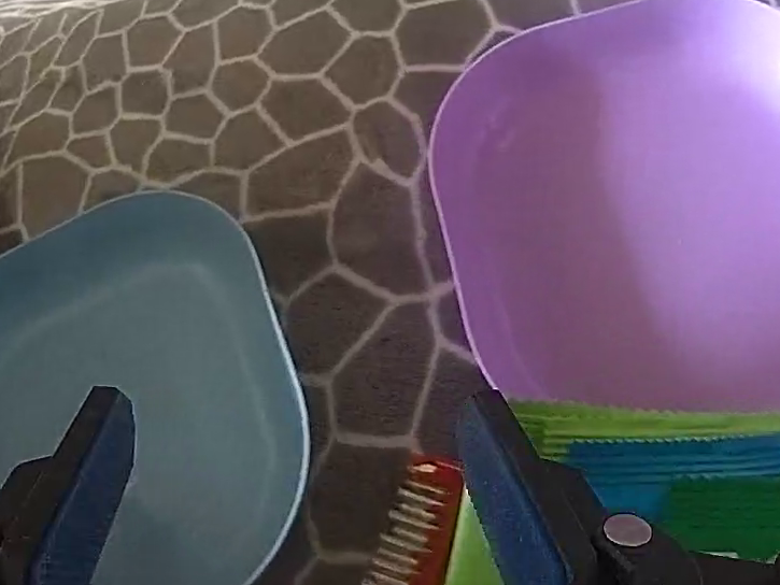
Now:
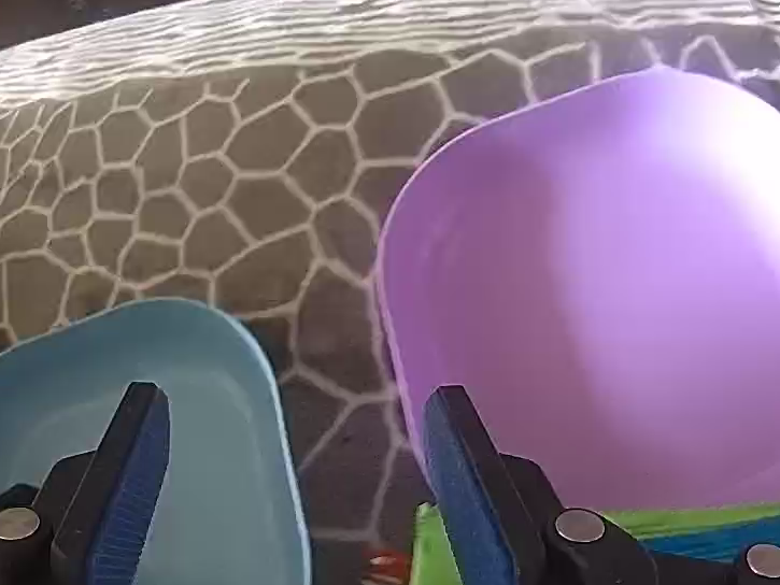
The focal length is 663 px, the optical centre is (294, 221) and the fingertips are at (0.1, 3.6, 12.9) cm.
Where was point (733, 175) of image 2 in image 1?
out of view
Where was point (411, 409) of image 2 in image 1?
[464, 304]
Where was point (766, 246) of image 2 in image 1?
out of view
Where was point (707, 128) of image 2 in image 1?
[760, 49]
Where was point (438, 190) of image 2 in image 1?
[487, 92]
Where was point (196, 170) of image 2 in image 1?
[229, 73]
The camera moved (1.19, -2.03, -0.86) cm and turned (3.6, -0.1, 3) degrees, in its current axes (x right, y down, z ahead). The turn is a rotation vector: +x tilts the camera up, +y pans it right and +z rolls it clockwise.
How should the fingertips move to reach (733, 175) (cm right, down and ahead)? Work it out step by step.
Same point in image 1: out of view, so can't triangulate
Estimated depth ≈ 16.1 cm
Right of the camera ≈ 12.7 cm
Down from the camera ≈ -1.3 cm
Offset = (right, down, depth) − fingertips = (12.7, -1.3, 16.1) − (0.1, 3.6, 12.9) = (12.6, -4.9, 3.2) cm
Is that point where the fingertips would close? no
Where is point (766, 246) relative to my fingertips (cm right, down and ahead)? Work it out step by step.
Same point in image 1: out of view, so can't triangulate
Estimated depth ≈ 15.0 cm
Right of the camera ≈ 13.1 cm
Down from the camera ≈ 0.7 cm
Offset = (right, down, depth) − fingertips = (13.1, 0.7, 15.0) − (0.1, 3.6, 12.9) = (13.0, -2.9, 2.1) cm
Is that point where the fingertips would close? no
